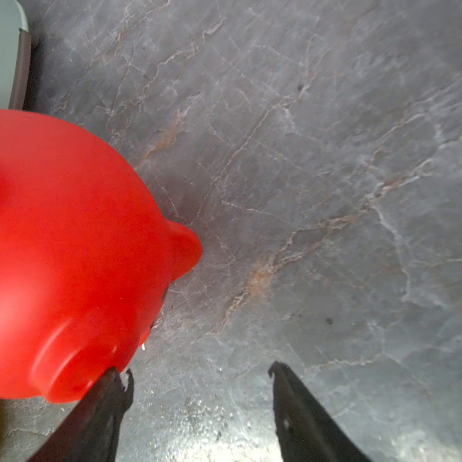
> Please give the three-axis offset from the jaws to the red pig.
Your fingertips get to the red pig if you move the hand 4.7 cm to the left, 4.7 cm up and 0.0 cm forward.
